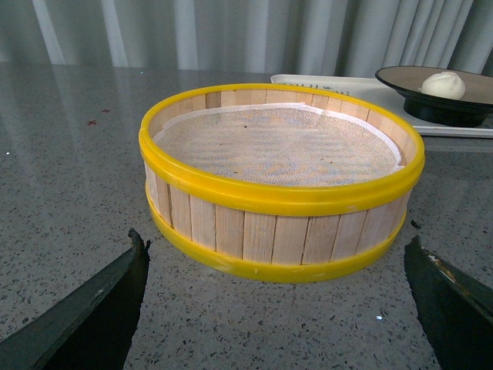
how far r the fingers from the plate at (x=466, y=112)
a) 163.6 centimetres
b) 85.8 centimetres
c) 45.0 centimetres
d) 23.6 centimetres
c)
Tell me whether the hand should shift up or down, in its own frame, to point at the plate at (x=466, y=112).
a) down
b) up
a)
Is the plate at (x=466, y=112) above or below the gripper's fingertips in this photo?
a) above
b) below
a)
